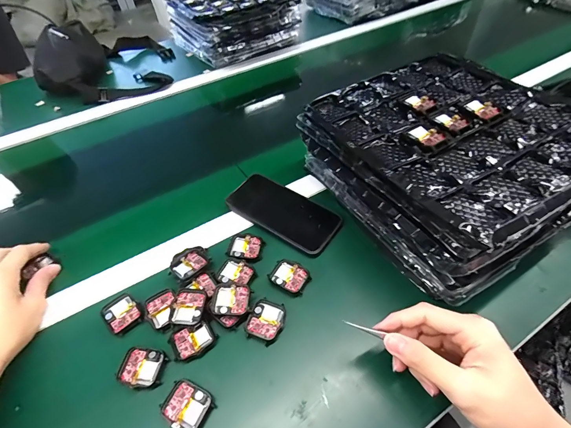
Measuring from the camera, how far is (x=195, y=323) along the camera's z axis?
345mm

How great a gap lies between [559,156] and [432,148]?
12.4cm

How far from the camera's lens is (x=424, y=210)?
0.298 meters

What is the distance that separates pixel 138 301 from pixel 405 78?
476mm

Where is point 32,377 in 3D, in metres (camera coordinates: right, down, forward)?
(-0.270, 0.175, 0.336)

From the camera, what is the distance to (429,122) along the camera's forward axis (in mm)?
383

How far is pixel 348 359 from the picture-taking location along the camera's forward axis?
331mm

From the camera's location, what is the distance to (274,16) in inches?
30.74

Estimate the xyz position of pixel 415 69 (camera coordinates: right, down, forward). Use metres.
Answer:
(0.200, -0.222, 0.484)

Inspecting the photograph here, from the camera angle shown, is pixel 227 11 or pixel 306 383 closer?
pixel 306 383

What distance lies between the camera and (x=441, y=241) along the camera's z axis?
303 mm

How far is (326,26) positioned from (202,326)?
41.59 inches

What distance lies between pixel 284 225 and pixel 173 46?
762mm

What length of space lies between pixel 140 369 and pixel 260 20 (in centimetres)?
77.8

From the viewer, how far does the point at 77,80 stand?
669 millimetres

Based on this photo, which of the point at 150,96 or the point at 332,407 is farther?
the point at 150,96

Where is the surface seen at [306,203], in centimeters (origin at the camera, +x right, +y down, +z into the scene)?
(3.0, -1.5, 45.0)

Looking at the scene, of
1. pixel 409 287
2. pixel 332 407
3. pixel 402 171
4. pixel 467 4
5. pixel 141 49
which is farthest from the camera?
pixel 467 4

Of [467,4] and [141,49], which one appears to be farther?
[467,4]

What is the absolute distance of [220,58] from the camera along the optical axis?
0.780m

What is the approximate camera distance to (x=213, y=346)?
13.44 inches

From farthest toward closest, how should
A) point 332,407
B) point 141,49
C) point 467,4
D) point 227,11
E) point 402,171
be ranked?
1. point 467,4
2. point 141,49
3. point 227,11
4. point 402,171
5. point 332,407

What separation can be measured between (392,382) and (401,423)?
0.033 metres
